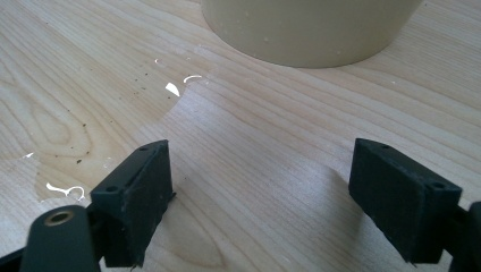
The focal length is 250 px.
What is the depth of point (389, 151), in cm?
7.7
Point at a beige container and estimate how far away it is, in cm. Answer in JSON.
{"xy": [297, 33], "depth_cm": 11.8}
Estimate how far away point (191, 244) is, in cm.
9.3
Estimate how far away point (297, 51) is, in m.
0.128
